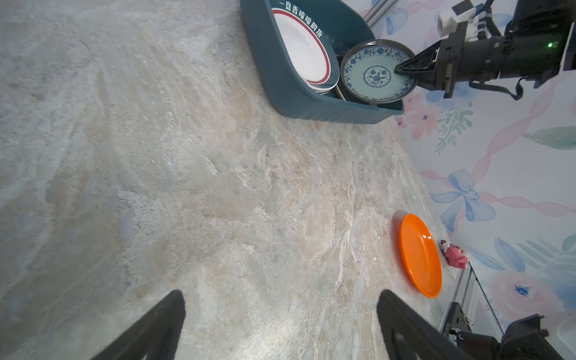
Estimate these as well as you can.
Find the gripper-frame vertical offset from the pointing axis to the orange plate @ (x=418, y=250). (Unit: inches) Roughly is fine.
Move 9in down.
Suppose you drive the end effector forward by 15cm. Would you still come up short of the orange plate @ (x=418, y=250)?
yep
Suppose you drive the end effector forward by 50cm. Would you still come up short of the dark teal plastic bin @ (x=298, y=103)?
nope
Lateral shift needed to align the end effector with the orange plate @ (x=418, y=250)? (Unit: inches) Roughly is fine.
It comes to 11in right.
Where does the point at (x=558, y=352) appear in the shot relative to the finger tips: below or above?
In the shot, the point at (x=558, y=352) is below the finger tips.
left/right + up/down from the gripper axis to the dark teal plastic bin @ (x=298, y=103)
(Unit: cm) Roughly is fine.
You'd move 2cm right and 6cm up.
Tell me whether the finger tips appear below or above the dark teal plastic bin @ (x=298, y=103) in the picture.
The finger tips appear below the dark teal plastic bin @ (x=298, y=103) in the picture.
